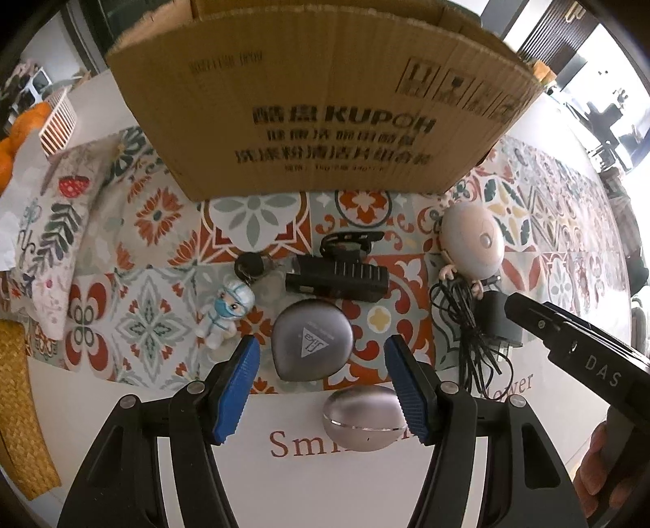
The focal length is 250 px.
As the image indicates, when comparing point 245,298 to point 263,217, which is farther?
point 263,217

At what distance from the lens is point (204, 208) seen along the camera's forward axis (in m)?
0.189

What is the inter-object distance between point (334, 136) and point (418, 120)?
5.1 centimetres

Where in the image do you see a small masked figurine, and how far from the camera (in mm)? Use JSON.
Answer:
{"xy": [226, 315], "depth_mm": 153}

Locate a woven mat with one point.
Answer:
(20, 406)

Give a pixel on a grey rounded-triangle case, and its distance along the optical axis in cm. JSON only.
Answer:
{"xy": [311, 345], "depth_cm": 15.1}

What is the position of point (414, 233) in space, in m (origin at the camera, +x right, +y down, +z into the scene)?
(0.080, -0.037, 0.204)

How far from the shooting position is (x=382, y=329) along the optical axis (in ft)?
0.605

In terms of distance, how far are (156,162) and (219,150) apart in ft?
0.446

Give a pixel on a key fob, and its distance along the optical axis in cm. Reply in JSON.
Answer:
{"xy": [250, 264], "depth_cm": 17.9}

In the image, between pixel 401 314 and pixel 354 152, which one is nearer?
pixel 354 152

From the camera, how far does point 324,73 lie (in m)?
0.085

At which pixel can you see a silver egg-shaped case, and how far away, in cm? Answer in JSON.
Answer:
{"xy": [364, 418], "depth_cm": 14.3}

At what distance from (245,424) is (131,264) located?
16.7 cm

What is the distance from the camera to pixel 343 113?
113 millimetres

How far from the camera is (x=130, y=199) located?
0.611 ft

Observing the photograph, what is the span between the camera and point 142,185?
0.625ft

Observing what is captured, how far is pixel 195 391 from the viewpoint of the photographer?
7.2 centimetres

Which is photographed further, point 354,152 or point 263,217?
point 263,217

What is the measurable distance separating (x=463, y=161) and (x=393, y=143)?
0.216ft

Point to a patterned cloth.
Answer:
[57,228]

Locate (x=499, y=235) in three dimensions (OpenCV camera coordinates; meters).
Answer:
(0.156, -0.036, 0.178)

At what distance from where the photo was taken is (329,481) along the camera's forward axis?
0.507ft
